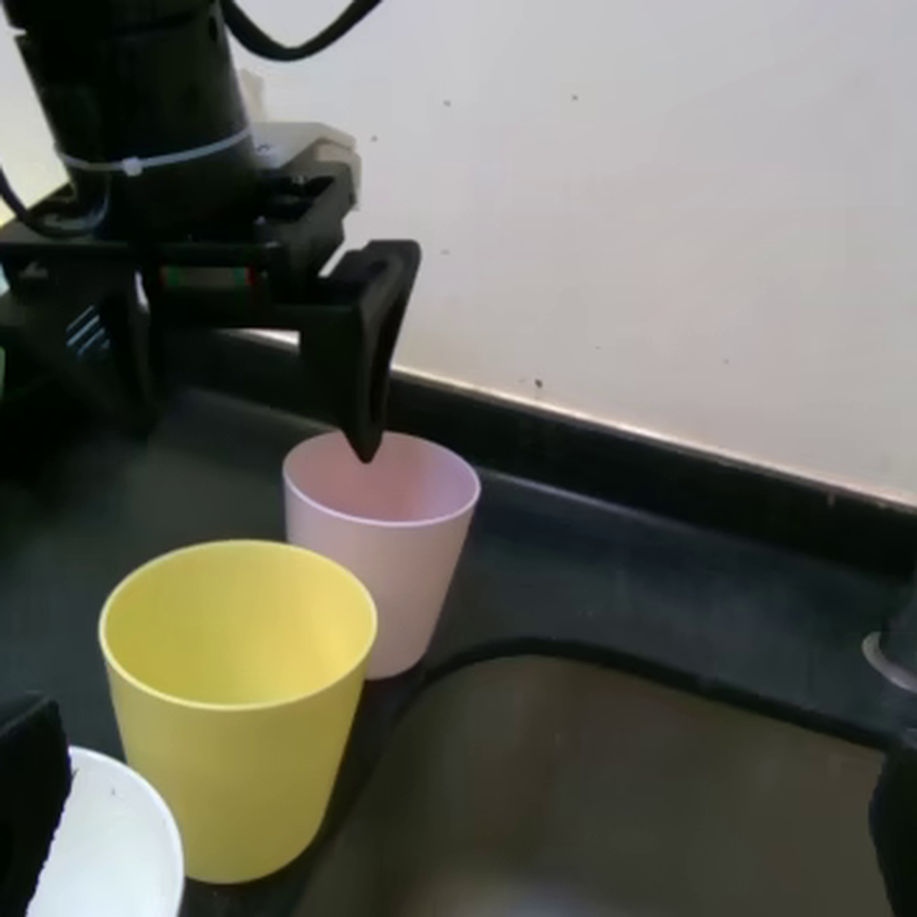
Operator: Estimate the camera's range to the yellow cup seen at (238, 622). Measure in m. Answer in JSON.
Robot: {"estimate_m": 0.282}
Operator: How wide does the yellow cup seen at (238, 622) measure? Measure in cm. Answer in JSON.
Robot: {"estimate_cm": 6.8}
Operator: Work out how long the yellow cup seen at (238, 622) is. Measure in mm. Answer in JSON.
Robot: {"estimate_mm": 102}
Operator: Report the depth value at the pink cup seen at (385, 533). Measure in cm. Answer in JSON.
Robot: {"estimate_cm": 30.4}
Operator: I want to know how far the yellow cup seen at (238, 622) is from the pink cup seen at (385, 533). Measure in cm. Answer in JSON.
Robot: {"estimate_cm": 6.0}
